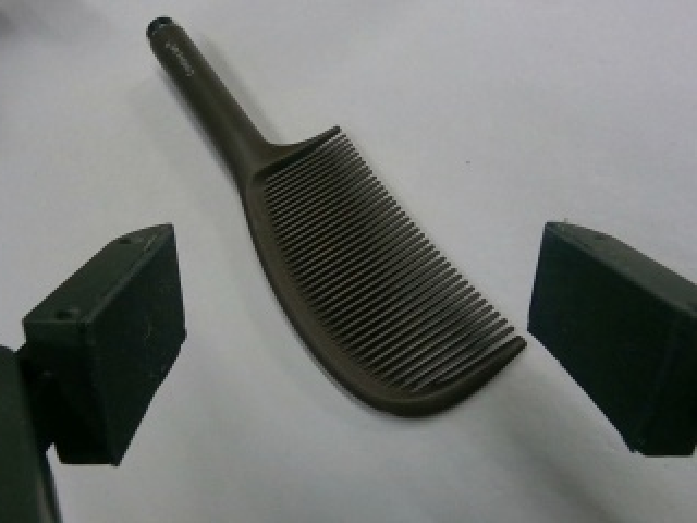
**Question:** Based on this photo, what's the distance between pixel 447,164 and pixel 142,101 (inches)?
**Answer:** The actual distance between pixel 447,164 and pixel 142,101 is close to 6.2 in.

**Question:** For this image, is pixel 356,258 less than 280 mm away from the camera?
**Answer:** Yes

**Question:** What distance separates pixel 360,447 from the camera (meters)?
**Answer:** Along the camera's viewing axis, pixel 360,447 is 0.132 m out.

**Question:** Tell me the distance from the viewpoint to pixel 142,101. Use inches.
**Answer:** The camera is separated from pixel 142,101 by 9.1 in.

